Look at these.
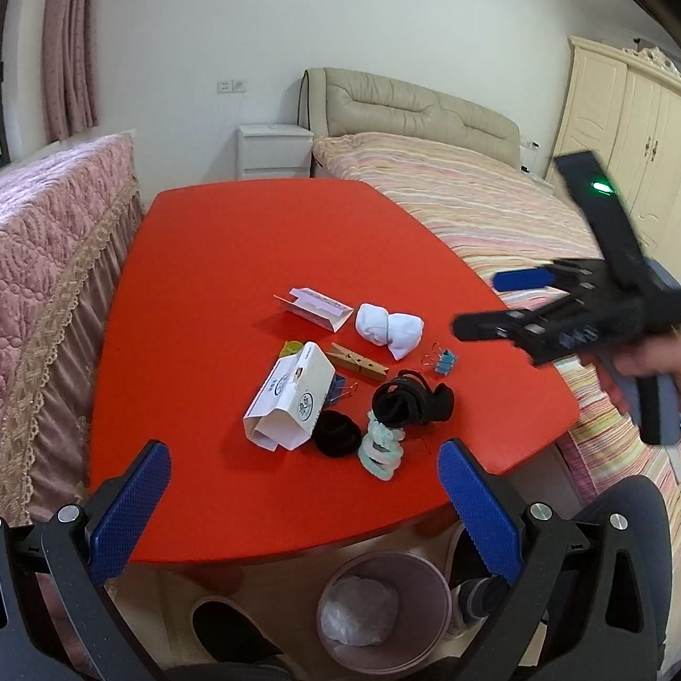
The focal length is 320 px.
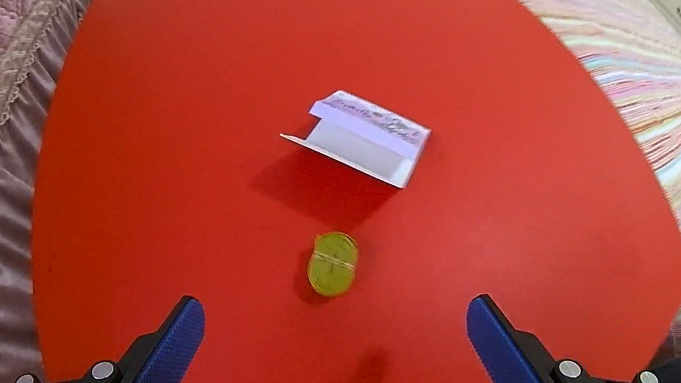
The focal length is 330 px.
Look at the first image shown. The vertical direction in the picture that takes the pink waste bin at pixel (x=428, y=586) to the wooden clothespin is up.
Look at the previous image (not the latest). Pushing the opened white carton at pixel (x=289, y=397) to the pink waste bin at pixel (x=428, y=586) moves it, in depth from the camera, farther
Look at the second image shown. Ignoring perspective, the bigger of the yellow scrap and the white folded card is the white folded card.
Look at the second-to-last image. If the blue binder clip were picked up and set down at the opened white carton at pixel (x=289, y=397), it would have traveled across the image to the left.
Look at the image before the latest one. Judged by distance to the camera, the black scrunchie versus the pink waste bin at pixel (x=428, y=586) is closer.
